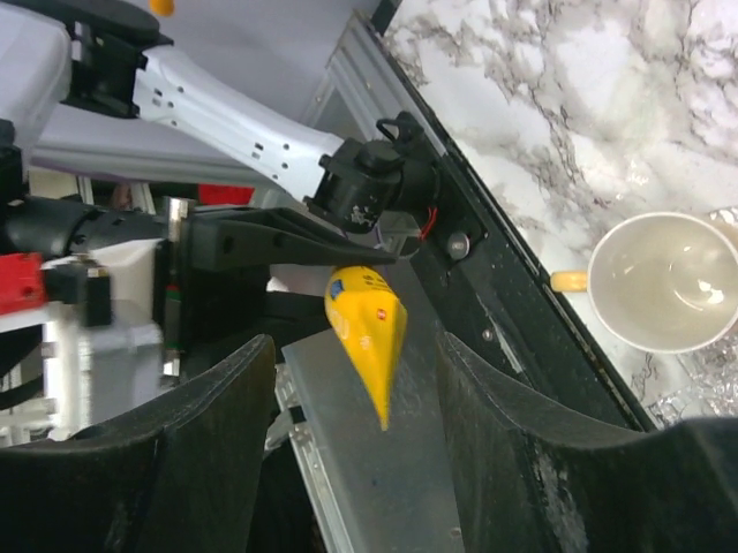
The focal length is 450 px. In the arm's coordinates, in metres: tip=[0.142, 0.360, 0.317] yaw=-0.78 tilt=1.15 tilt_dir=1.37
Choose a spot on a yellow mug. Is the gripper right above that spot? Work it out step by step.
Yellow mug: at (669, 282)
Where the gripper would land: (678, 300)
Gap right in the picture ≈ -0.006 m
Gap up in the picture ≈ 0.012 m
Picture right, in the arm's axes = (cos(yaw), sin(yaw)) = (cos(-0.78), sin(-0.78)) = (0.711, -0.703)
Picture up, in the arm's axes = (-sin(yaw), cos(yaw)) = (0.703, 0.711)
Move = gap right · picture right + gap up · picture up = -0.006 · (0.711, -0.703) + 0.012 · (0.703, 0.711) = (0.004, 0.013) m
Target = tip + move = (0.142, 0.360) + (0.004, 0.013) = (0.146, 0.373) m
Length of the move = √(0.004² + 0.013²) = 0.014 m
Lined up (within 0.02 m)? 0.014 < 0.02, so yes
